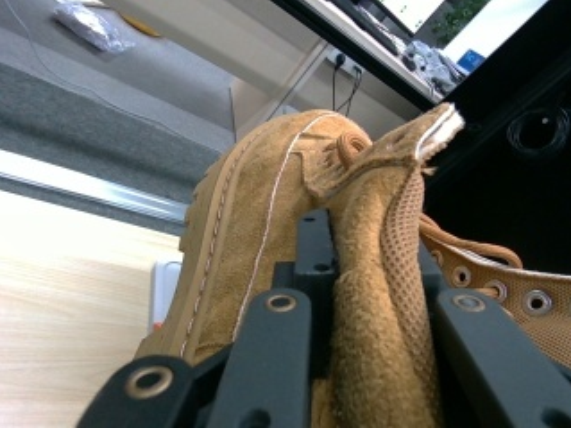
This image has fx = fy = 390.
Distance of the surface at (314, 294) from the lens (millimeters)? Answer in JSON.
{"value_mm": 81}
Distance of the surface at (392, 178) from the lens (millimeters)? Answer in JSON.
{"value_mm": 91}
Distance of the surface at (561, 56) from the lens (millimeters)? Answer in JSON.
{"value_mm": 1022}
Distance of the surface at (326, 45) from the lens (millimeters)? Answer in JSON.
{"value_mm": 1420}
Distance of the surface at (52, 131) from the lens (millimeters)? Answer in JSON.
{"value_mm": 1249}
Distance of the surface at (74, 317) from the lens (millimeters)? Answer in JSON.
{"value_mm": 346}
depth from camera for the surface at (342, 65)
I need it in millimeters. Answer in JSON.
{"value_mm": 1460}
